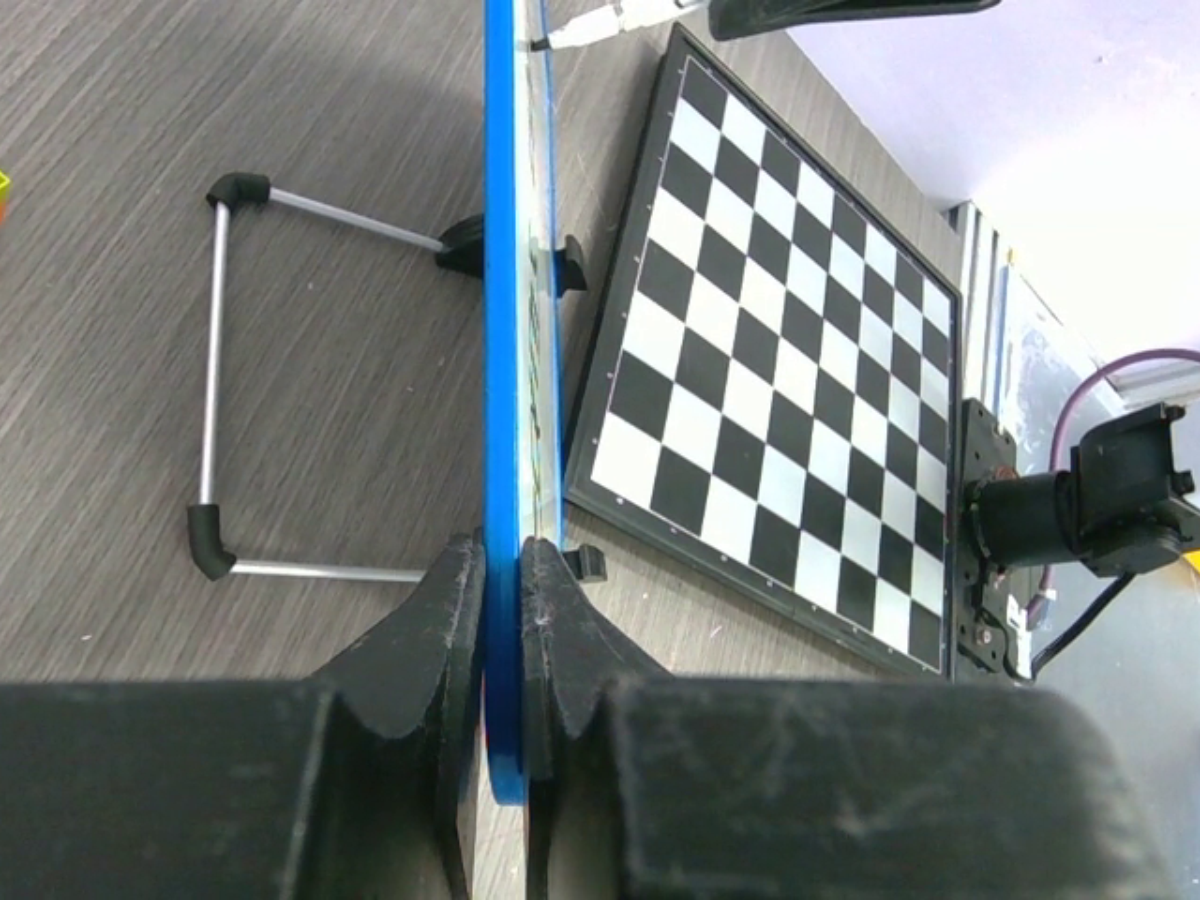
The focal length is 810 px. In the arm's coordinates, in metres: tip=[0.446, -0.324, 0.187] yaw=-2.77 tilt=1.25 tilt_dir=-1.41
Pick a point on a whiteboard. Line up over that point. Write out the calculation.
Whiteboard: pixel (505, 282)
Where the gripper would land: (243, 632)
Error right in the picture ≈ -0.009 m, after correcting for the viewing angle (in raw pixels, the point is right of the landing spot)
Error up in the picture ≈ 0.044 m
Picture right, in the arm's axes = (cos(yaw), sin(yaw)) = (cos(-2.77), sin(-2.77)) = (-0.932, -0.363)
Picture up, in the arm's axes = (-sin(yaw), cos(yaw)) = (0.363, -0.932)
Move = error right · picture right + error up · picture up = -0.009 · (-0.932, -0.363) + 0.044 · (0.363, -0.932) = (0.024, -0.038) m
New position = tip + move = (0.446, -0.324) + (0.024, -0.038) = (0.470, -0.362) m
Distance to move = √(0.024² + (-0.038)²) = 0.045 m
Lined up before the move (within 0.02 m)? 0.045 ≥ 0.02, so no
